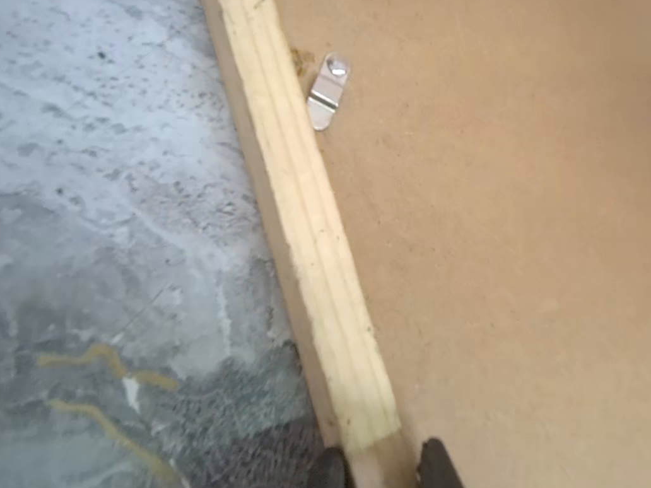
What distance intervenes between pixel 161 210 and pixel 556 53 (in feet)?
0.473

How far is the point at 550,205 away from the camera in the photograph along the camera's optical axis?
0.133 meters

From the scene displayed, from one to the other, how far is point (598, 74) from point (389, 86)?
3.60 inches

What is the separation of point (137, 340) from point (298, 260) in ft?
0.136

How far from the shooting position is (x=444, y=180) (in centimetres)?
12.6

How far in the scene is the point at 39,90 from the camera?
0.111 meters

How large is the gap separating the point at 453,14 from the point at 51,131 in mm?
122

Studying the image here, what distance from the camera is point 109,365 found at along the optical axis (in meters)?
0.104

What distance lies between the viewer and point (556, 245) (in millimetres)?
130

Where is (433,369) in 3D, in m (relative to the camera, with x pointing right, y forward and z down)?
(0.030, 0.114, 0.032)

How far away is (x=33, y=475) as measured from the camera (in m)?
0.098

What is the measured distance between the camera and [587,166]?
140 mm

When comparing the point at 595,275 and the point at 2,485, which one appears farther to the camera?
the point at 595,275

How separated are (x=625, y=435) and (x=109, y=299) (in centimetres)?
14.9

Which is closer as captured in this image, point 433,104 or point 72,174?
point 72,174

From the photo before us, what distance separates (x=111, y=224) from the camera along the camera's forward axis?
0.110 m

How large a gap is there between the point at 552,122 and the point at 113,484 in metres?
0.159

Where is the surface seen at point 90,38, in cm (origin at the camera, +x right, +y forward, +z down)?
(-5.9, 11.6, -5.0)

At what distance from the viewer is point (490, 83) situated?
0.448 ft

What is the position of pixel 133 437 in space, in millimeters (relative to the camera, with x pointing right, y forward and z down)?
(-41, 103, 40)

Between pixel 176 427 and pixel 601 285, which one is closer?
pixel 176 427
